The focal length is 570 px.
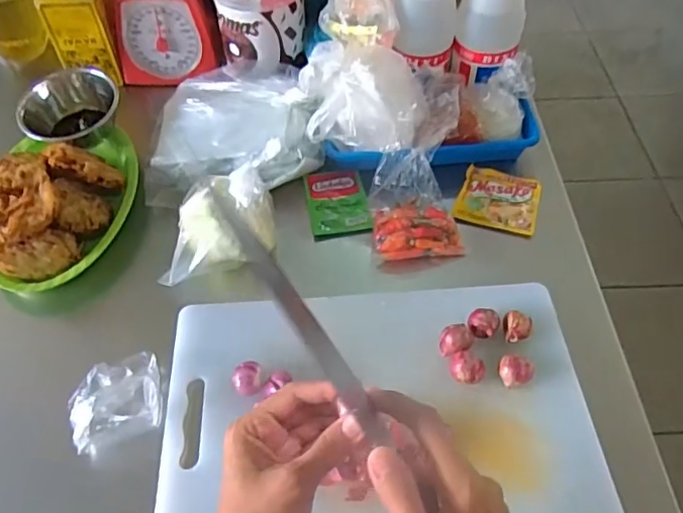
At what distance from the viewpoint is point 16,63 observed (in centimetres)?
81.7

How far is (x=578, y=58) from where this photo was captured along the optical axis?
2.327 metres

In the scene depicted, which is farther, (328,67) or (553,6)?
(553,6)

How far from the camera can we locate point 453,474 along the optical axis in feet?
0.965

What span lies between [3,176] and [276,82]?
31.1 cm

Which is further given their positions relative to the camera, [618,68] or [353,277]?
[618,68]

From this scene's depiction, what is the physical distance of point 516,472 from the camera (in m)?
0.443

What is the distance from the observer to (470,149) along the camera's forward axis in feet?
2.133

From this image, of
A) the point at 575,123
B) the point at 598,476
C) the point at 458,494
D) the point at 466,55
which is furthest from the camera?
the point at 575,123

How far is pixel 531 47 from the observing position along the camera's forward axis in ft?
8.094

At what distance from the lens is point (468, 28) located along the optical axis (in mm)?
624

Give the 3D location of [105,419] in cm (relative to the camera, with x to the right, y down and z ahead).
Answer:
(-19.6, 13.6, 47.8)

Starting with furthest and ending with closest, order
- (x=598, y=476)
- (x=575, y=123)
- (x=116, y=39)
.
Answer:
(x=575, y=123) > (x=116, y=39) > (x=598, y=476)

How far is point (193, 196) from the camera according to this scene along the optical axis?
55.3 centimetres

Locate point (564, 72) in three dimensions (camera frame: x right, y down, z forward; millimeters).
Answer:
(909, -752, 2344)

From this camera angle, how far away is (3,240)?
0.535 meters

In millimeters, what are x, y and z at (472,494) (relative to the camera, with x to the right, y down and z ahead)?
(66, 120, 291)

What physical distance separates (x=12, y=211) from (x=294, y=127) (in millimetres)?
290

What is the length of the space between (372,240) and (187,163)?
21.7cm

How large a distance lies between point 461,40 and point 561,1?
7.222 feet

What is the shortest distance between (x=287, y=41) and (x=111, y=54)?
0.231 metres

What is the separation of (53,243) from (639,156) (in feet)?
6.375

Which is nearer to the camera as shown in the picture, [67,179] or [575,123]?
[67,179]
